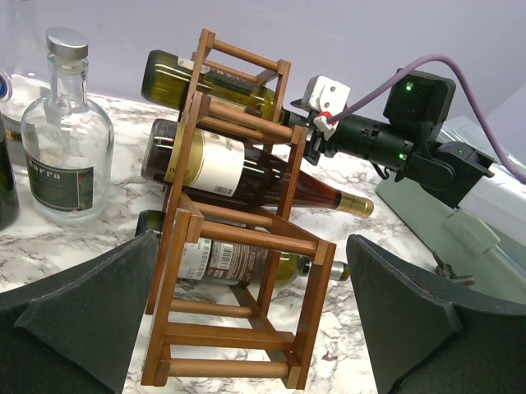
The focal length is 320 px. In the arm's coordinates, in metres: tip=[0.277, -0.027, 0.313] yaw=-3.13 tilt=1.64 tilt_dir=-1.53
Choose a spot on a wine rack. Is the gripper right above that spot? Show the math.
Wine rack: pixel (289, 350)
Going straight down, the gripper lands at: (184, 346)
Gap right in the image ≈ 0.089 m
Gap up in the image ≈ 0.009 m
Image right, in the arm's axes = (cos(yaw), sin(yaw)) = (cos(-3.13), sin(-3.13)) = (-1.000, -0.012)
Image up, in the arm's axes = (-sin(yaw), cos(yaw)) = (0.012, -1.000)
Move = gap right × image right + gap up × image up = 0.089 × (-1.000, -0.012) + 0.009 × (0.012, -1.000) = (-0.089, -0.010) m
Target = tip + move = (0.277, -0.027) + (-0.089, -0.010) = (0.188, -0.037) m
Length of the move = √((-0.089)² + (-0.010)²) = 0.090 m
Lined up (within 0.02 m)? 0.090 ≥ 0.02, so no
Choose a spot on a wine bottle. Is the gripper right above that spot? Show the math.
Wine bottle: pixel (209, 260)
Going straight down, the gripper lands at: (184, 346)
Gap right in the image ≈ 0.020 m
Gap up in the image ≈ 0.116 m
Image right, in the arm's axes = (cos(yaw), sin(yaw)) = (cos(-3.13), sin(-3.13)) = (-1.000, -0.012)
Image up, in the arm's axes = (-sin(yaw), cos(yaw)) = (0.012, -1.000)
Move = gap right × image right + gap up × image up = 0.020 × (-1.000, -0.012) + 0.116 × (0.012, -1.000) = (-0.019, -0.116) m
Target = tip + move = (0.277, -0.027) + (-0.019, -0.116) = (0.258, -0.143) m
Length of the move = √((-0.019)² + (-0.116)²) = 0.118 m
Lined up (within 0.02 m)? 0.118 ≥ 0.02, so no
